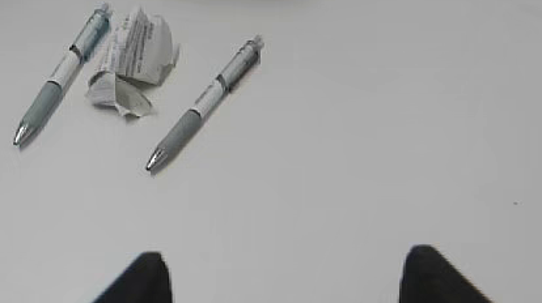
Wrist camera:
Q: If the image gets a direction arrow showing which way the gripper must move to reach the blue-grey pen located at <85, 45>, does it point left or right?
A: left
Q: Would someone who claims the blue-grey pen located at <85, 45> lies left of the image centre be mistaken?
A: no
